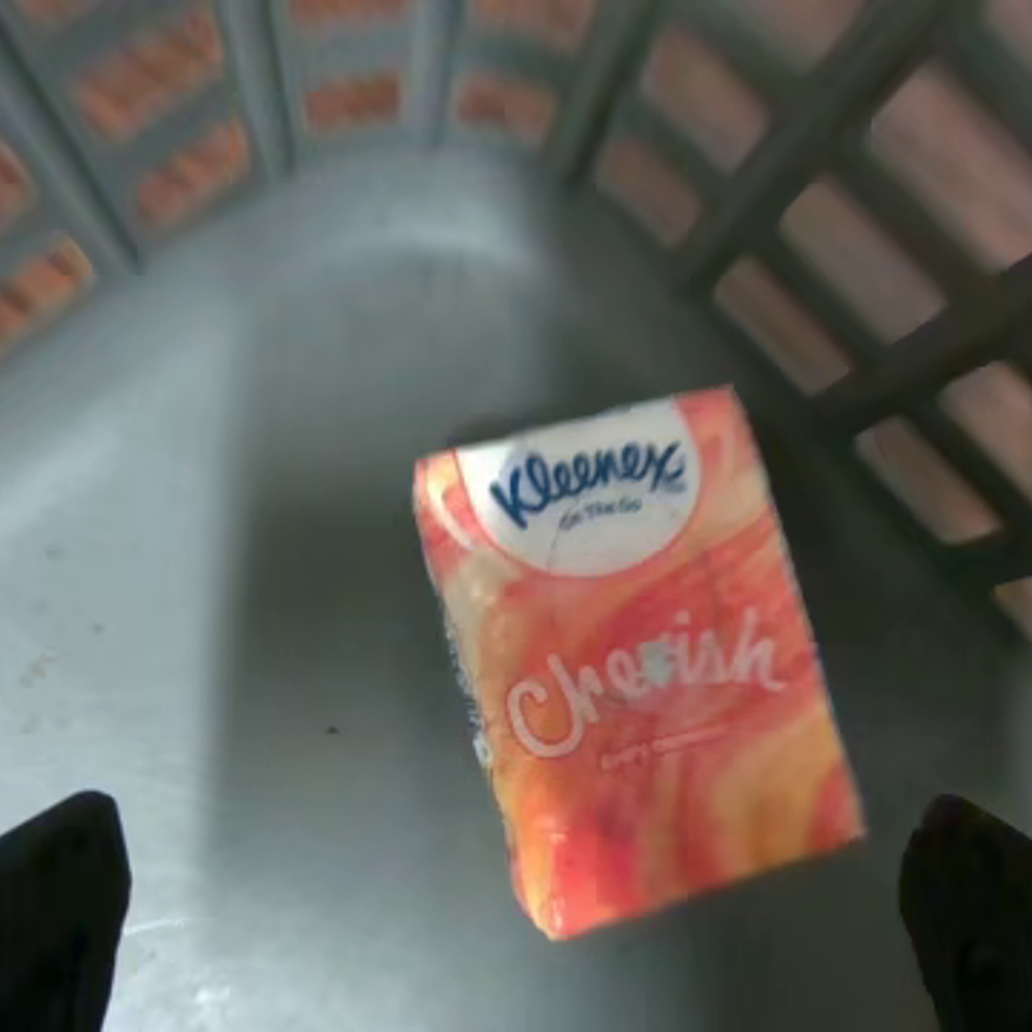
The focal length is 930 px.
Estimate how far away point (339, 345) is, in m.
0.16
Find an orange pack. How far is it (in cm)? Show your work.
Position in the image: (603, 543)
Endpoints: (570, 424), (699, 891)
Size in pixels = √((699 - 570)² + (891 - 424)²) = 484 px
Physical size ≈ 7.0 cm
Depth = focal length · physical size / size in pixels = 930 · 7.0 / 484 = 13.5 cm
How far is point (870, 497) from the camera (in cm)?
16.4
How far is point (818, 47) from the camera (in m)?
0.12
